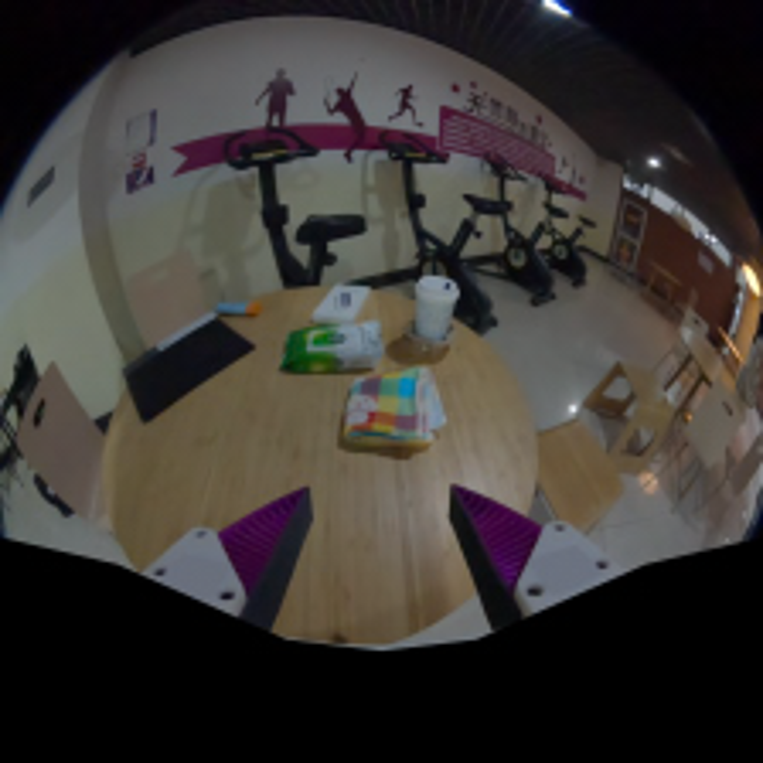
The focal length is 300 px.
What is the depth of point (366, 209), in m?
2.172
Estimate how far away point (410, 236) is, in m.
2.601
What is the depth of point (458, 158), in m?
2.279
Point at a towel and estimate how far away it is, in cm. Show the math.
Location: (403, 410)
Opposite edges: (349, 408), (441, 408)
Span in the image = 441 - 349 = 92 px
Actual span ~ 15.2 cm
Depth = focal length * actual span / span in the image = 300 * 15.2 / 92 = 49.6 cm
